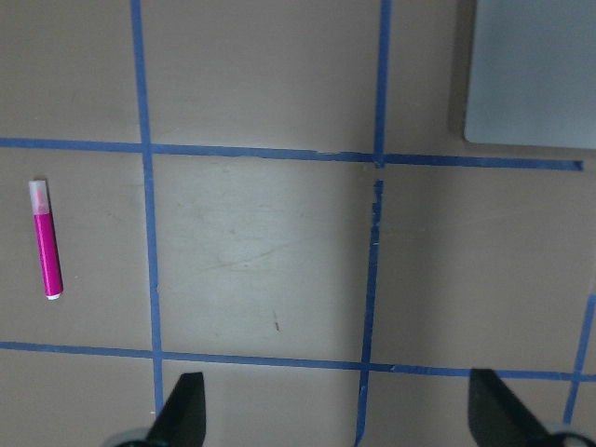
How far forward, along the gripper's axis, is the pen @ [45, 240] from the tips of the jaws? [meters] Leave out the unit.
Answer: 0.289
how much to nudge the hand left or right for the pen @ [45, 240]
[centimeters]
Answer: left: 28.0
